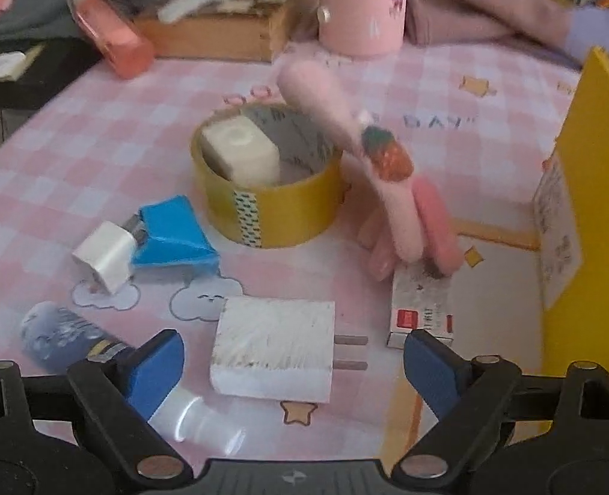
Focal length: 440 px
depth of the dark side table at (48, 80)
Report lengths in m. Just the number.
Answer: 0.393
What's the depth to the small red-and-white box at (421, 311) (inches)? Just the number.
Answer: 8.0
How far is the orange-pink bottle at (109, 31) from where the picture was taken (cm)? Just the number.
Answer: 36.1
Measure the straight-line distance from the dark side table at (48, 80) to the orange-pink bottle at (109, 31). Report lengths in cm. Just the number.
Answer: 9.5
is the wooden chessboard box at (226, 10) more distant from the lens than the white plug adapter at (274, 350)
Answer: Yes
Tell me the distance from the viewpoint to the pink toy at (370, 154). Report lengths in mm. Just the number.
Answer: 200
